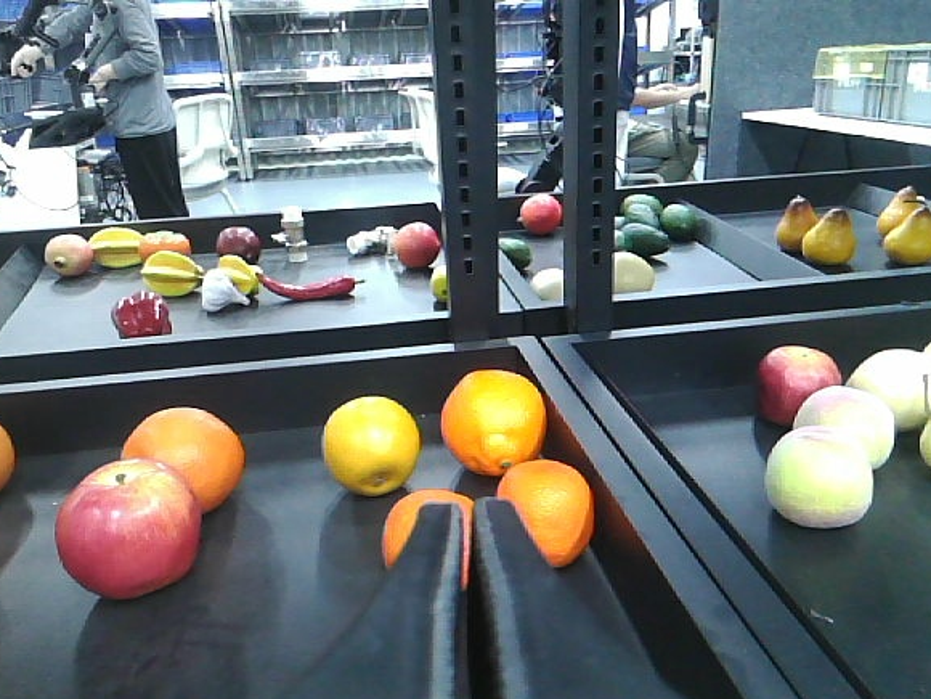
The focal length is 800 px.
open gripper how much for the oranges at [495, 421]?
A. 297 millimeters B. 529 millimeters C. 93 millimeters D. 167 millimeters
C. 93 millimeters
